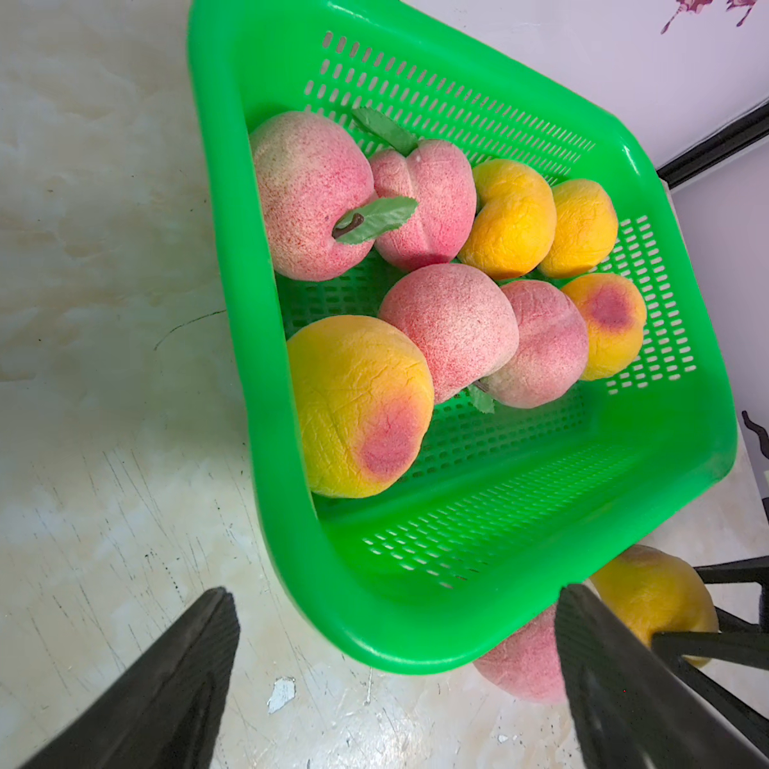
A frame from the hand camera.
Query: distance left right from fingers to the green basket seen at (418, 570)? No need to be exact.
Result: 12 mm right
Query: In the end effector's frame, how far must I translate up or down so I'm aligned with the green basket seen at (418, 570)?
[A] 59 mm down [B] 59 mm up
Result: [A]
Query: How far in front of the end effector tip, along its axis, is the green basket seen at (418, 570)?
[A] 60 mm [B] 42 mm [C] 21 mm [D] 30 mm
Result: [A]
